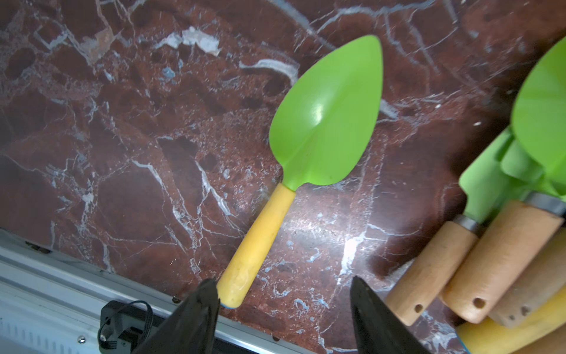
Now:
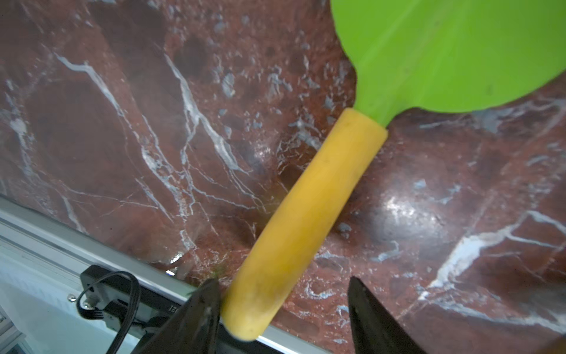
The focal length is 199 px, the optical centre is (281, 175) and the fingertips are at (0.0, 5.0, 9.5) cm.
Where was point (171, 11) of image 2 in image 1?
[201, 143]
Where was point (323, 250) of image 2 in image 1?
[280, 259]
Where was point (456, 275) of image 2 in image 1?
[350, 264]
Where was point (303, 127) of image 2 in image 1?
[263, 191]
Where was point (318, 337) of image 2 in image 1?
[286, 332]
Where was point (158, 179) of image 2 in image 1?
[180, 225]
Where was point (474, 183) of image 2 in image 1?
[342, 213]
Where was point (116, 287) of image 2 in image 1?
[132, 315]
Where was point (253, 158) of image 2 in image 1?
[239, 208]
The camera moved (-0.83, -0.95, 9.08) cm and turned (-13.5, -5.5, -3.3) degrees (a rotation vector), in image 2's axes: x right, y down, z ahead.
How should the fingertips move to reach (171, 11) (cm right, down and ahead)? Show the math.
Match in image 1: (201, 143)
Lens distortion: small
With the camera's turn undone = (201, 143) rotated by (13.5, 5.5, 3.3) degrees = (221, 90)
Parallax in y = 90 − 11 = 79 px
Pixels from centre = 90 − 175 = -85 px
Depth = (focal length × move down − pixels from centre × move ahead) ÷ parallax = (199 × (-0.95) − (-85) × 9.08) ÷ 79 = (-189.05 − (-771.8)) ÷ 79 = 582.75 ÷ 79 = 7.4 cm
Right of the camera ≈ -4.1 cm
Down from the camera ≈ -5.7 cm
Offset = (right, down, depth) − fingertips = (-4.1, -5.7, 7.4) − (0.0, 5.0, 9.5) = (-4.1, -10.7, -2.1) cm
Would closing now pinch that exact spot? no
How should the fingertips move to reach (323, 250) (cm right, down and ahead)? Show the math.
Match in image 1: (280, 259)
Lens distortion: small
With the camera's turn undone = (280, 259) rotated by (13.5, 5.5, 3.3) degrees = (295, 208)
Parallax in y = 208 − 250 = -42 px
Pixels from centre = 208 − 175 = 33 px
Depth = (focal length × move down − pixels from centre × move ahead) ÷ parallax = (199 × (-0.95) − 33 × 9.08) ÷ (-42) = (-189.05 − 299.64) ÷ (-42) = -488.69 ÷ (-42) = 11.6 cm
Right of the camera ≈ 2.4 cm
Down from the camera ≈ 4.1 cm
Offset = (right, down, depth) − fingertips = (2.4, 4.1, 11.6) − (0.0, 5.0, 9.5) = (2.4, -0.9, 2.1) cm
Would closing now pinch that exact spot? no
